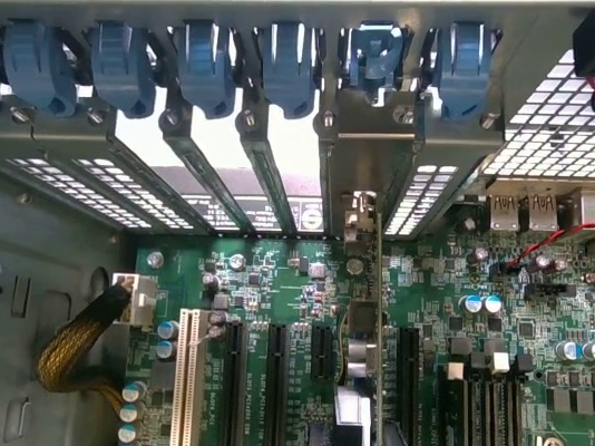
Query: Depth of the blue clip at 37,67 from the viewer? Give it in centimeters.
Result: 10.2cm
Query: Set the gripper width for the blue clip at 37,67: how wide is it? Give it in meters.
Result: 0.014m
